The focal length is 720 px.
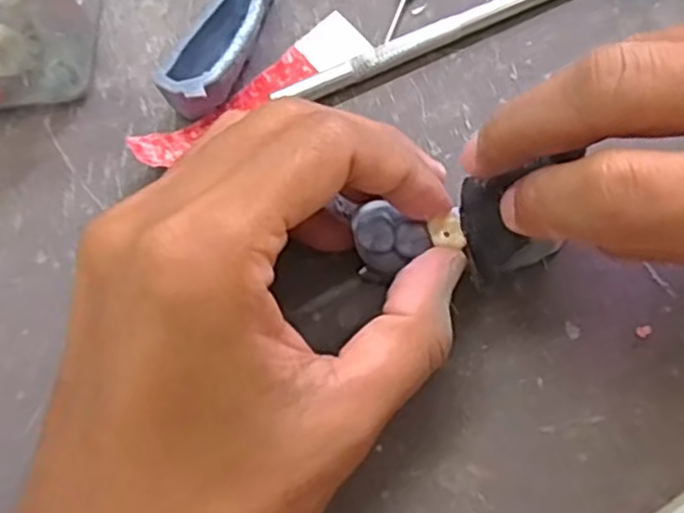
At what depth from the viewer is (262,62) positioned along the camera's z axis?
248 millimetres

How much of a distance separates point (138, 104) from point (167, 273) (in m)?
0.12

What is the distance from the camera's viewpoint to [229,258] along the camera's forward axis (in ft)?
0.49

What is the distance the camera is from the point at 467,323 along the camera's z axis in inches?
8.30

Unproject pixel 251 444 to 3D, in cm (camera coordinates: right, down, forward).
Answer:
(-1.8, 3.9, 16.1)

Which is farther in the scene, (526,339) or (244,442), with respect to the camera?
(526,339)

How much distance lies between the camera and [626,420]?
197 mm

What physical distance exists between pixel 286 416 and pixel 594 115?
0.302 feet

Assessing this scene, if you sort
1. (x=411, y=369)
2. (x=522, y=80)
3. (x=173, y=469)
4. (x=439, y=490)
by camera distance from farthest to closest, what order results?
(x=522, y=80), (x=439, y=490), (x=411, y=369), (x=173, y=469)

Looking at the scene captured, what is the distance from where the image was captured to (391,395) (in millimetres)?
176

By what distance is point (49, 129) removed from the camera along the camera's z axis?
9.94 inches

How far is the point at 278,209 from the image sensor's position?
158 millimetres

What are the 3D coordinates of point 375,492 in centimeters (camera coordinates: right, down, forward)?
(1.0, 6.3, 20.3)

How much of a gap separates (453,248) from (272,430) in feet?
0.22

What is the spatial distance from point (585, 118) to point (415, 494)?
113 mm

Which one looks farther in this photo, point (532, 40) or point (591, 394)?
point (532, 40)

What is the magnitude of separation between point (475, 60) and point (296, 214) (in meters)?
0.11

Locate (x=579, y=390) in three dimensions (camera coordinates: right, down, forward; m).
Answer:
(0.067, 0.037, 0.201)

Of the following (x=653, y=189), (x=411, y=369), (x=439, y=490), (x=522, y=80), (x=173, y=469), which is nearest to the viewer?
(x=653, y=189)

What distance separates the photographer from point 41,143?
251mm

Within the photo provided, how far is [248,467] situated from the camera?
161 mm

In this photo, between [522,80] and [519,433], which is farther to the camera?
[522,80]

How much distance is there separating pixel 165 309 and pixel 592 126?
3.65 inches
